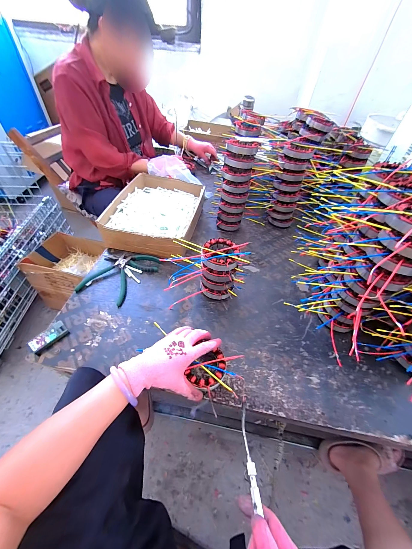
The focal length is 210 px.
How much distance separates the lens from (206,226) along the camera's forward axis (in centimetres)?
73.5

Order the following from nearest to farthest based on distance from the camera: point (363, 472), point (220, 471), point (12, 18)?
point (363, 472), point (220, 471), point (12, 18)

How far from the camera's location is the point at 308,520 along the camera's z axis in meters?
0.674

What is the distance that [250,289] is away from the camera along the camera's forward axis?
1.869 ft

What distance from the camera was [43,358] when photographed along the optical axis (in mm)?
421

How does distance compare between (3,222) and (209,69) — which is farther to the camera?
(209,69)

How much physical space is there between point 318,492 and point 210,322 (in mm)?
744

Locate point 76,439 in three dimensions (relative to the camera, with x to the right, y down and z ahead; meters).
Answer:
(-0.168, 0.213, 0.277)

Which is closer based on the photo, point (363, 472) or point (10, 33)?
point (363, 472)

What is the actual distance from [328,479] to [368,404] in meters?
0.569

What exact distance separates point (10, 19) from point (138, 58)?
54.12 inches

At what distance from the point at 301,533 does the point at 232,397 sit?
66.9 cm

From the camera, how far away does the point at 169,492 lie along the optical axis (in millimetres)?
705

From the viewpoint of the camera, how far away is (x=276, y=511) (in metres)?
0.682

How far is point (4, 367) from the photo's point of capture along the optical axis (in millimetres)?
928

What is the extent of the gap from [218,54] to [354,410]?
207.1cm

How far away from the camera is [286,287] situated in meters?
0.588

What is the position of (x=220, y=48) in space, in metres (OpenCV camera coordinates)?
(0.098, -1.531, 1.451)

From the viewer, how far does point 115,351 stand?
441 mm

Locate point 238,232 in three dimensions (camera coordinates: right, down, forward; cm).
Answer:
(11.2, -14.2, 73.5)

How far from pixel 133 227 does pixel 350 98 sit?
1424mm

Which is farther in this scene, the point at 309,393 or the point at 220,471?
the point at 220,471

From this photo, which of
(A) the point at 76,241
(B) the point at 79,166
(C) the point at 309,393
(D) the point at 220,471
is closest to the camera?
(C) the point at 309,393
